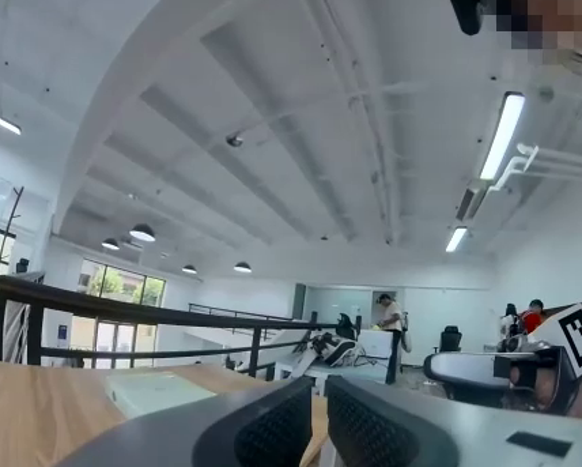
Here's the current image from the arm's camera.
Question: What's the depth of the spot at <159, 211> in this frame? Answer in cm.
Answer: 573.4 cm

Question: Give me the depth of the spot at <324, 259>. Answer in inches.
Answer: 263.1 in

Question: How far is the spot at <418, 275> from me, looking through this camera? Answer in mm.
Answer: 5082 mm

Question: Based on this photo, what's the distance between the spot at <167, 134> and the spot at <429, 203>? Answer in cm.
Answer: 515.8 cm

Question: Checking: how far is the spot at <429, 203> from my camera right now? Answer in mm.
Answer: 3711 mm

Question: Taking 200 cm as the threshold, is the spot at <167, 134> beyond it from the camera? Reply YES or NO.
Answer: YES

